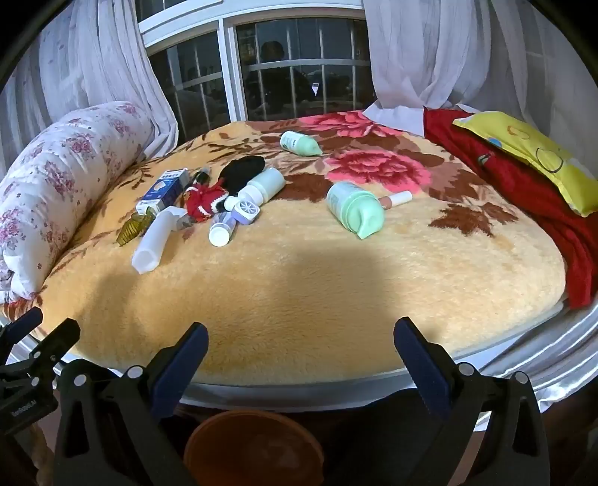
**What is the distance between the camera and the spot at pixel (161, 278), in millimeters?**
Its depth is about 198 mm.

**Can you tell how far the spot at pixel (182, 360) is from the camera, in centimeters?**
Maybe 7.8 cm.

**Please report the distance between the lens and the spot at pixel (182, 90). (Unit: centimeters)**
Looks like 59.4 cm.

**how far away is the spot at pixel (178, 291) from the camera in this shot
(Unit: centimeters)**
Looks like 18.6 cm.

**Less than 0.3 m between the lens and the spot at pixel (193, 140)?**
No.

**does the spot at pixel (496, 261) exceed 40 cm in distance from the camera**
No.

